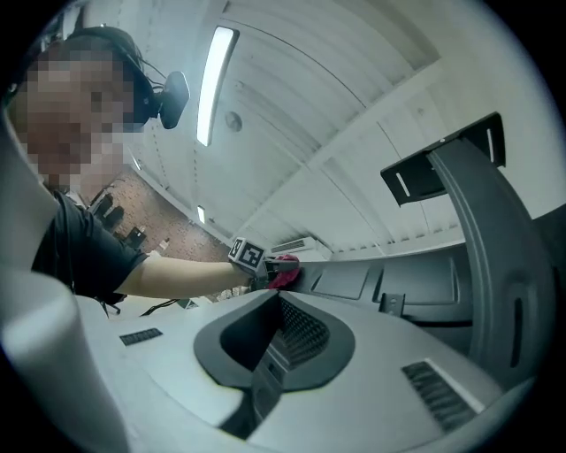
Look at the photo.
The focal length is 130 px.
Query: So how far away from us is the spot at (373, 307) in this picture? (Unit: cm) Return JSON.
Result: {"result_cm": 16.8}
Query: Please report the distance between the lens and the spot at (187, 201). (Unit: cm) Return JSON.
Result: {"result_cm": 394.6}
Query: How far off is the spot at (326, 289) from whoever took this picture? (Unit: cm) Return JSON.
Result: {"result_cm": 27.6}
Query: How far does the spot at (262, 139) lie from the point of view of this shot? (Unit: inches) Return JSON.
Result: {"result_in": 54.3}
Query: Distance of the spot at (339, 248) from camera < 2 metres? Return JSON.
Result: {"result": false}
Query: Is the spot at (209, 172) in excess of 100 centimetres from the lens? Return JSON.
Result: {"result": true}
